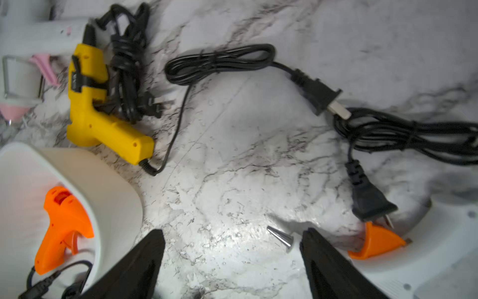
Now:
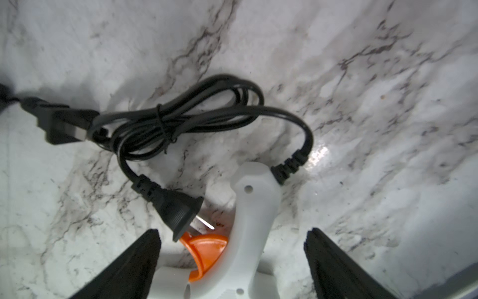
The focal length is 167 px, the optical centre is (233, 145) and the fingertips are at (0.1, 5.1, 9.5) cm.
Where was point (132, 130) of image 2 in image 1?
[377, 128]
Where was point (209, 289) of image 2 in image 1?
[376, 271]
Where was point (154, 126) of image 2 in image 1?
[394, 133]
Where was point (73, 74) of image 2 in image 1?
[329, 67]
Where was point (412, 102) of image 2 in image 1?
out of view
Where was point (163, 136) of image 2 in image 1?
[387, 142]
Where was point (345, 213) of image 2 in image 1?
out of view
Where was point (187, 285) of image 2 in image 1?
[349, 259]
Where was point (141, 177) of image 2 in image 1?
[356, 162]
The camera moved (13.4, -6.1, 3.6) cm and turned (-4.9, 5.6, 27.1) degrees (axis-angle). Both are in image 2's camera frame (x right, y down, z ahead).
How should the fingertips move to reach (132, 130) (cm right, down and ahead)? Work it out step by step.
In image 1: (377, 128)
Lens distortion: small
With the camera's turn undone = (377, 128) rotated by (4.9, -5.6, -27.1) degrees = (330, 58)
Parallax in x = 330 - 132 = 198 px
Pixels from centre = 330 - 233 = 97 px
Depth = (focal length × move right - pixels from centre × move ahead) / parallax = (167 × 13.4 - 97 × 3.6) / 198 = (2237.8 - 349.2) / 198 = 1888.6 / 198 = 9.5 cm
Right of the camera = (x - centre x) × depth / focal length = (132 - 233) × 9.5 / 167 = -5.7 cm
Down from the camera = (y - centre y) × depth / focal length = (130 - 145) × 9.5 / 167 = -0.9 cm
Offset = (right, down, depth) - fingertips = (-5.7, -0.9, 9.5) - (0.1, 5.1, 9.5) = (-5.8, -6.0, 0.0) cm
Between the fingers? no
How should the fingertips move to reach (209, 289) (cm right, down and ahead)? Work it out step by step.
In image 1: (376, 271)
Lens distortion: small
With the camera's turn undone = (376, 271) rotated by (4.9, -5.6, -27.1) degrees = (378, 177)
Parallax in x = 378 - 209 = 169 px
Pixels from centre = 378 - 233 = 145 px
Depth = (focal length × move right - pixels from centre × move ahead) / parallax = (167 × 13.4 - 145 × 3.6) / 169 = (2237.8 - 522) / 169 = 1715.8 / 169 = 10.2 cm
Right of the camera ≈ -1.5 cm
Down from the camera ≈ 8.2 cm
Offset = (right, down, depth) - fingertips = (-1.5, 8.2, 10.2) - (0.1, 5.1, 9.5) = (-1.6, 3.1, 0.7) cm
Between the fingers? no
